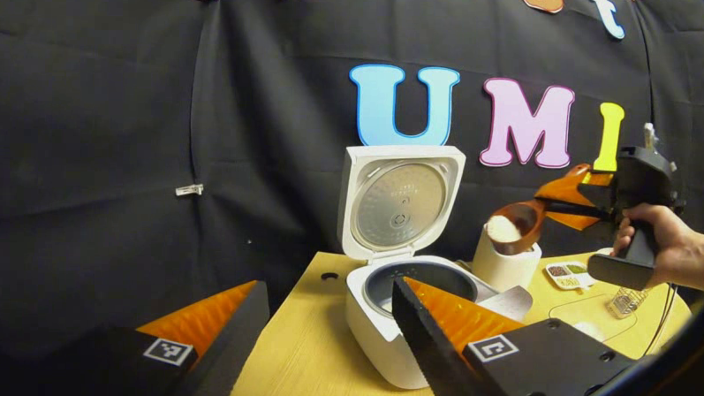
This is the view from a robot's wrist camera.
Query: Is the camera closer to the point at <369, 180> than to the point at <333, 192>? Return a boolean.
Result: true
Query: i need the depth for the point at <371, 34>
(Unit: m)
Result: 0.702 m
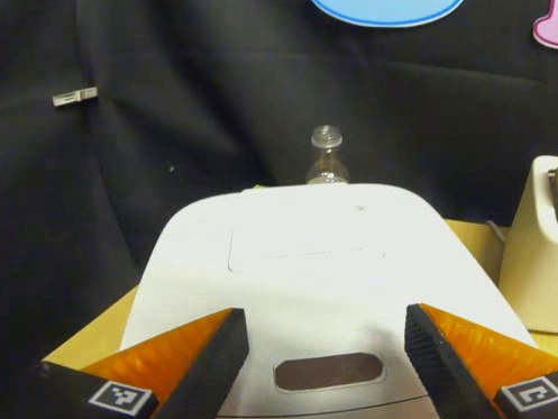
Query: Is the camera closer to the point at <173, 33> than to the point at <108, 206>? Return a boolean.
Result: true
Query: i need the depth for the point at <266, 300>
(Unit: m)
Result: 0.214 m
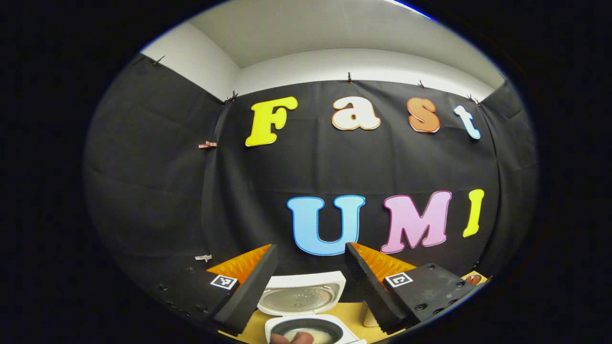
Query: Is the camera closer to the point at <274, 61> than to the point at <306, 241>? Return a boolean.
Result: false
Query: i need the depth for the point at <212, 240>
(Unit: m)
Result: 0.649 m
